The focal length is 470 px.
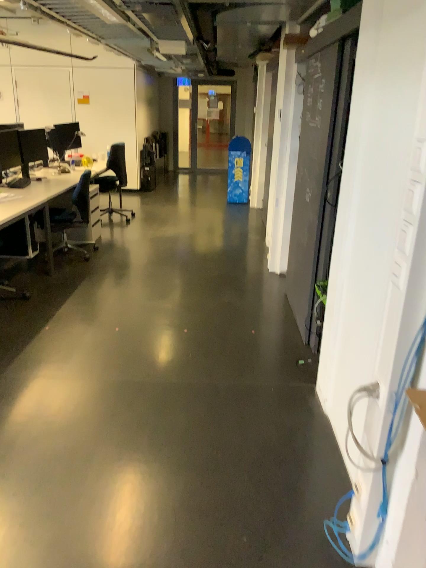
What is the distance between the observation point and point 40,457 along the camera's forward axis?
2.17 metres

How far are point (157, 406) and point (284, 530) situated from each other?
3.24 feet

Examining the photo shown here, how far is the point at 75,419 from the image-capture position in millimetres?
2438

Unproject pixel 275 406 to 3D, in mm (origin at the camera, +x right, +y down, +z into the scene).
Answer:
(348, 708, 2607)

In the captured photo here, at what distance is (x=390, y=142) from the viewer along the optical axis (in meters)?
1.71

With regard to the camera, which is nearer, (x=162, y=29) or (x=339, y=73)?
(x=339, y=73)

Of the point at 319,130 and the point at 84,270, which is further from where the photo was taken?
the point at 84,270

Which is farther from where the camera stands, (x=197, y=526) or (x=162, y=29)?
(x=162, y=29)

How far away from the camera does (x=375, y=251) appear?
190 centimetres

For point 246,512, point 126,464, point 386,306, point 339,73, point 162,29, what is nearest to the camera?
point 386,306

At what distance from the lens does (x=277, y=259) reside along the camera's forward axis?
4.71 m

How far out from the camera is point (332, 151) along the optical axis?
269 centimetres

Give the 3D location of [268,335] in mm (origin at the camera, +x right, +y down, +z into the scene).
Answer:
(412, 419, 3455)

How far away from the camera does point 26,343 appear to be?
3.20m

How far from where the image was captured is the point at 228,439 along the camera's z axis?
2.33m

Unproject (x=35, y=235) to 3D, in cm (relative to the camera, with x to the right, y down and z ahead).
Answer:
(-168, -41, 450)

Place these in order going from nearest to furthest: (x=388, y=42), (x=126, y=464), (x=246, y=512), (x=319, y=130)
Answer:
(x=388, y=42) < (x=246, y=512) < (x=126, y=464) < (x=319, y=130)

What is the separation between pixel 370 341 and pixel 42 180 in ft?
13.3

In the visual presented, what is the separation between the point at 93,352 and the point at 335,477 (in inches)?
67.5

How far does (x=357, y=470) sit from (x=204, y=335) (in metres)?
1.85

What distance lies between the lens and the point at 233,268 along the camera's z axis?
190 inches

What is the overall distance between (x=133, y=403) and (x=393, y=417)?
153 cm

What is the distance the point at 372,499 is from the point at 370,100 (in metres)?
1.53
